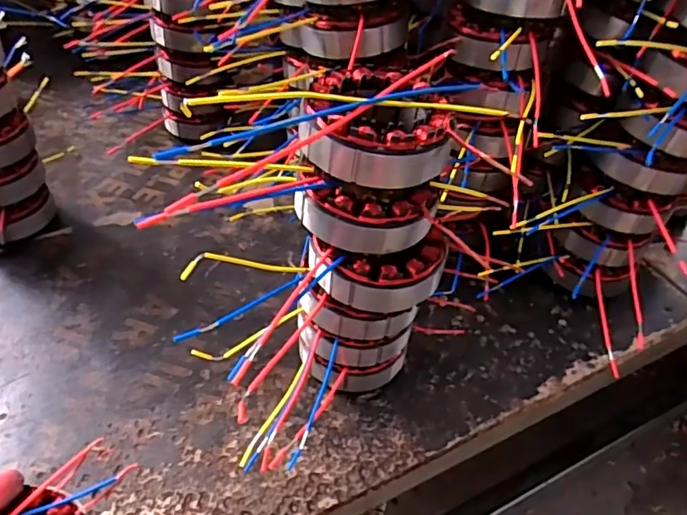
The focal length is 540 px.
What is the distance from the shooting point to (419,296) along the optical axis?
339mm

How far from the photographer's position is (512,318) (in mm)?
500

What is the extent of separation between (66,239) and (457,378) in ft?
1.315

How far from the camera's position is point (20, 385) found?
41.5cm

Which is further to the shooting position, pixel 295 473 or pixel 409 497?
pixel 409 497

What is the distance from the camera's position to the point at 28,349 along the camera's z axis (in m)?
0.439

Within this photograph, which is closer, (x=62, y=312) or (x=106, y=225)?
(x=62, y=312)

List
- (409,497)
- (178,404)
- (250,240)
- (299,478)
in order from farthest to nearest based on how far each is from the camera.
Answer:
(409,497)
(250,240)
(178,404)
(299,478)

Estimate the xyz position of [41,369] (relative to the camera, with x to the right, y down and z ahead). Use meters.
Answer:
(-0.239, 0.089, 0.427)

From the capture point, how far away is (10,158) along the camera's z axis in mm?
485

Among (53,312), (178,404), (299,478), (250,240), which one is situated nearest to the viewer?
(299,478)

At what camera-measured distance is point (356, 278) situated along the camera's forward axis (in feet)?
1.046

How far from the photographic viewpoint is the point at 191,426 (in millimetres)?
403

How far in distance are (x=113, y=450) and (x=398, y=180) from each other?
278 millimetres

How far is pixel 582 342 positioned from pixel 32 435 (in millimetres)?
450

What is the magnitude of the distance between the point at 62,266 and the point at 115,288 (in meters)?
0.060

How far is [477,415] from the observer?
1.391ft

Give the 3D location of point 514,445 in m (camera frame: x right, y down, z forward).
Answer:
(0.302, 0.331, 0.947)

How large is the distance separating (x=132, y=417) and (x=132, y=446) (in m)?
0.024

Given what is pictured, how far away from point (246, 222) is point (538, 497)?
717 millimetres

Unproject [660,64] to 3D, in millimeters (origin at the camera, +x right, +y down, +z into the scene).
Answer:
(231, -141, 393)

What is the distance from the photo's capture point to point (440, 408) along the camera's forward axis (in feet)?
1.400

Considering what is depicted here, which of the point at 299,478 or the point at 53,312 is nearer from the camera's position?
the point at 299,478
